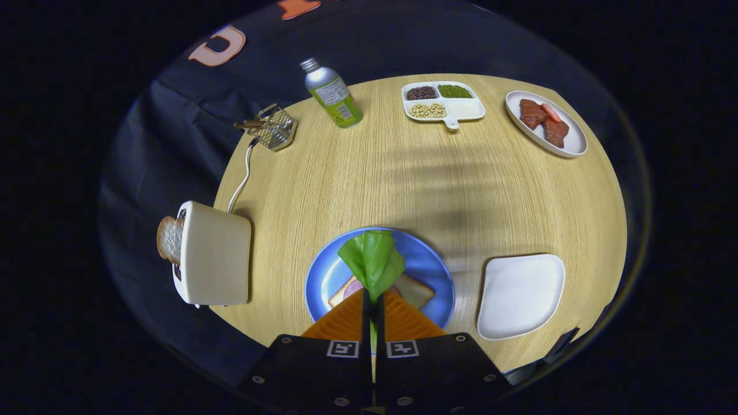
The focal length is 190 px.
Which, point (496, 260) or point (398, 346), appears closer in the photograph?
point (398, 346)

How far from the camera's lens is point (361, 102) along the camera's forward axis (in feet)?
1.258

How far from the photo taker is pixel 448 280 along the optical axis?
20.0cm

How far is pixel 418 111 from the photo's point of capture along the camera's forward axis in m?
0.306

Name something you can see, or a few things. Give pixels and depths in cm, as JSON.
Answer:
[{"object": "bread", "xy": [416, 290], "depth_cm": 21.0}, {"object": "blue plate", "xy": [429, 262], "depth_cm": 21.9}, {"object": "greens", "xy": [373, 260], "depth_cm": 13.9}, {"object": "divided dish", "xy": [443, 102], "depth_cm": 29.5}]

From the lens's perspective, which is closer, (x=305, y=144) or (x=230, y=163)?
(x=305, y=144)

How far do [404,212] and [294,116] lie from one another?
47.9cm

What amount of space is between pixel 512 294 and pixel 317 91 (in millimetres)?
472

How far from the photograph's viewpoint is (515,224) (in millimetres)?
213

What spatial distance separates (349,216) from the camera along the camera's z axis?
0.973 feet

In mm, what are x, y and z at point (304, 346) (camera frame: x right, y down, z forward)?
(-31, 67, 60)

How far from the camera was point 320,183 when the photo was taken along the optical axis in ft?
1.104

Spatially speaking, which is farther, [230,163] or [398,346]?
[230,163]

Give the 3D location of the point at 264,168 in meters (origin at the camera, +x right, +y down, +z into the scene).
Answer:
(-0.280, -0.137, 0.417)

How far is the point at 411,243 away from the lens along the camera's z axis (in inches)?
8.96

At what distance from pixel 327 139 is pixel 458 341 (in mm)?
423

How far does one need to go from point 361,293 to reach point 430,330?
65 mm

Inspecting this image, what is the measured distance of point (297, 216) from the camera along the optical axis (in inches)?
13.00
